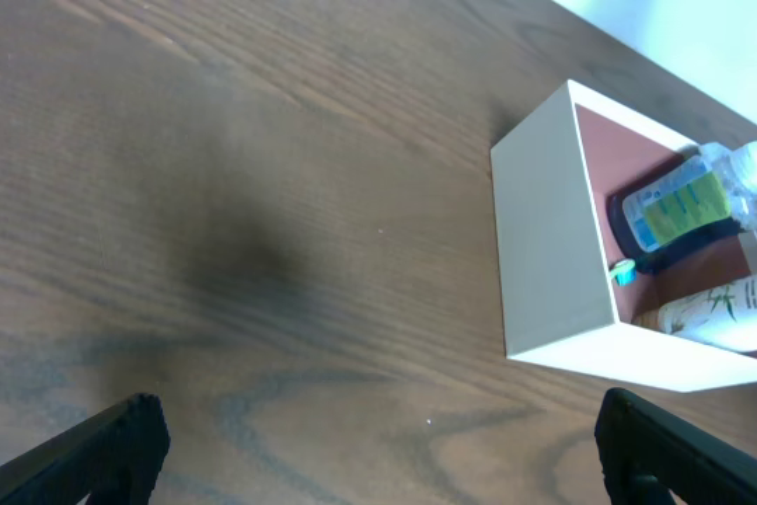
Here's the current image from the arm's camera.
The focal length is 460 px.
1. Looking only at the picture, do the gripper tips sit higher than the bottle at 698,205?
no
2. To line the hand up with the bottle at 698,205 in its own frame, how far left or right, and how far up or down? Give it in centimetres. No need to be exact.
right by 26 cm, down by 5 cm
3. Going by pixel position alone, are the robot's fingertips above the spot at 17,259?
no
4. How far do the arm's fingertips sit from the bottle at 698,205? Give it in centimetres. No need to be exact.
38 cm
